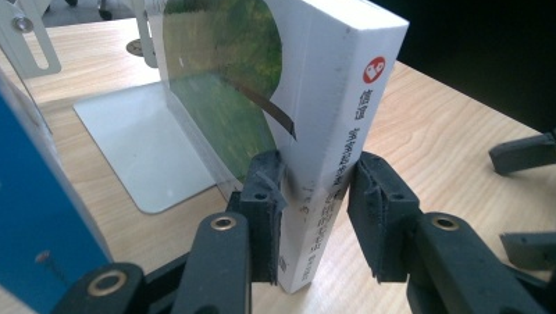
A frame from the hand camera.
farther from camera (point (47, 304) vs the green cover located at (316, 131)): point (47, 304)
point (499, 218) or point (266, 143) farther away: point (499, 218)
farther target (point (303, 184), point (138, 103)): point (138, 103)
